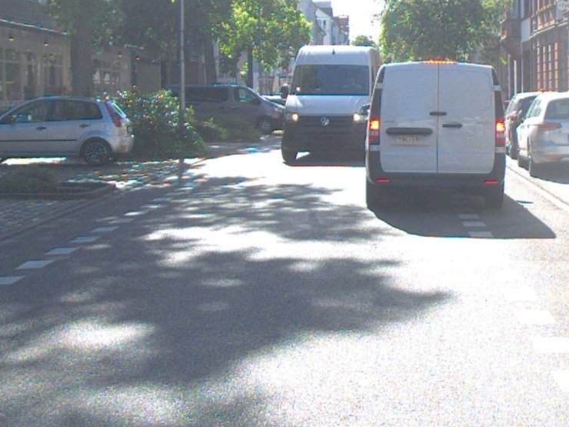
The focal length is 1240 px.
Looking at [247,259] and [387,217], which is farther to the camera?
[387,217]

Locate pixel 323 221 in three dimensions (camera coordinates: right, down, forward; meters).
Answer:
(0.47, 0.09, 14.96)

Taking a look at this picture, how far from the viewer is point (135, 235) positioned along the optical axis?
47.2ft

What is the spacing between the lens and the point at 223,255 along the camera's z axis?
12.4 meters

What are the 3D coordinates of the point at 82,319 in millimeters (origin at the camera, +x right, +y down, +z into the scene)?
(-1412, 705, 9076)

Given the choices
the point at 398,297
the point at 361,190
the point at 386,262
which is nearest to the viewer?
the point at 398,297

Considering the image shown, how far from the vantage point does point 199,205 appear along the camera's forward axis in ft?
58.0

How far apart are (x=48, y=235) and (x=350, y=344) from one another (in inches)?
302

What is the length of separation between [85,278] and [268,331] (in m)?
3.24

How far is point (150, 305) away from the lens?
947cm

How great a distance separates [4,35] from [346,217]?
31.5m

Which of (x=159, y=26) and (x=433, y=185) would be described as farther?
(x=159, y=26)

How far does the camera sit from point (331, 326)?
28.1 feet

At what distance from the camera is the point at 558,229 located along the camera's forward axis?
46.3 feet

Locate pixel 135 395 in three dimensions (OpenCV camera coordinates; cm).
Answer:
(-77, 90, 672)

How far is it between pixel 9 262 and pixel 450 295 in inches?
188

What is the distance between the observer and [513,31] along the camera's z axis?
6462 cm

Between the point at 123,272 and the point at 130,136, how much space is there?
16641 millimetres

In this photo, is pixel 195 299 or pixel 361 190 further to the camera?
pixel 361 190

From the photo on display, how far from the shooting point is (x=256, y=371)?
23.6 feet

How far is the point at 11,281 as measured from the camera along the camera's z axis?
11.2 m

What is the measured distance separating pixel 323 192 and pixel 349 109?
8539mm

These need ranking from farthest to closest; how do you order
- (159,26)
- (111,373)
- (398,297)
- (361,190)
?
1. (159,26)
2. (361,190)
3. (398,297)
4. (111,373)
